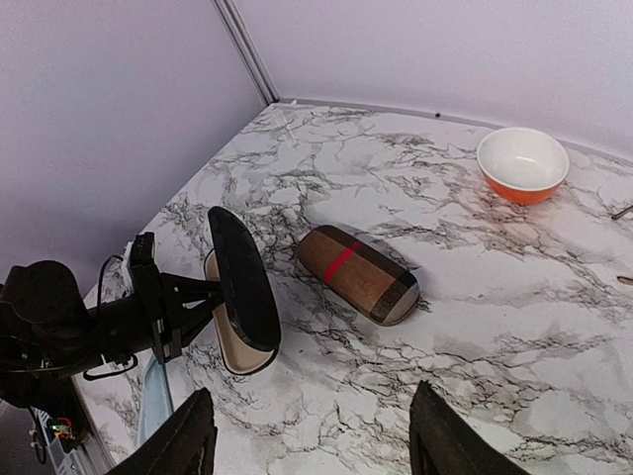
Who's farther from the camera here, point (63, 183) or point (269, 98)? Tell me briefly. Point (269, 98) is deeper.
Let me know the depth of the brown case at (358, 274). Tell me briefly. Its depth is about 346 mm.
Compute the depth of the black case at (242, 282) in camera coordinates. Tell me briefly. That's 279 mm.
which is deeper point (352, 58) or point (541, 267)
Tell me briefly. Point (352, 58) is deeper.
Say the depth of point (347, 263). Tell me briefly. Estimated at 359 mm.
Distance of point (378, 190) from the lens? Tell me briefly. Its depth is about 470 mm.
How far away from the viewer does point (501, 74) sit? Tell me briefly. Around 419 mm.
